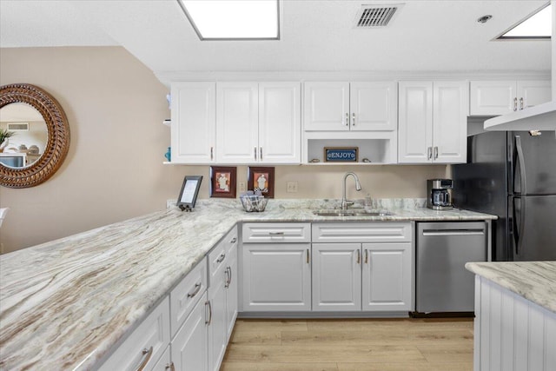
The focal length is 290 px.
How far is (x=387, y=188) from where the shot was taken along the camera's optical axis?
314 centimetres

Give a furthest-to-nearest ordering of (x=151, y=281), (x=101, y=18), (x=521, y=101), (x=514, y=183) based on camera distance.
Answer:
(x=521, y=101), (x=514, y=183), (x=101, y=18), (x=151, y=281)

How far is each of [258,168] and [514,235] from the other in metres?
2.35

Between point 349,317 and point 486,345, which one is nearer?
point 486,345

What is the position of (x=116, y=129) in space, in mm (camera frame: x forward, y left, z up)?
(3129, 1748, 613)

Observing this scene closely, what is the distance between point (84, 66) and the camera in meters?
3.13

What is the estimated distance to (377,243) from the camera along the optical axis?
8.25 feet

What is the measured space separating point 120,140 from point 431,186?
334 centimetres

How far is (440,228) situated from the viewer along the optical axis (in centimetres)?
249

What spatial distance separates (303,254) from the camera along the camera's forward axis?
98.7 inches

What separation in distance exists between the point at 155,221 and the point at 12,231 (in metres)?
2.22

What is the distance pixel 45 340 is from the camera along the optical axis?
601mm

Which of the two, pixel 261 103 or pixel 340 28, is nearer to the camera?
pixel 340 28

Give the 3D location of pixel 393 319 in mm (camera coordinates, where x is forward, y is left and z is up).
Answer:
(2543, -1015, -1179)

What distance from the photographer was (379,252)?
252 centimetres

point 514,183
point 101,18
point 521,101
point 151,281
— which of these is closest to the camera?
point 151,281

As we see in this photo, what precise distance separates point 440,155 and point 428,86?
0.67m

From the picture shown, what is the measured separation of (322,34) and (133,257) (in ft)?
6.22

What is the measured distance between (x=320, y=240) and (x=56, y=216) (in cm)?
287

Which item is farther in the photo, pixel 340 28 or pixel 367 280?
pixel 367 280

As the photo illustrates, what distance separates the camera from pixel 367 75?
9.05 feet

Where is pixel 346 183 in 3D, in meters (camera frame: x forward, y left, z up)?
(3.12, -0.74, 0.02)

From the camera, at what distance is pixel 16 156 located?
122 inches
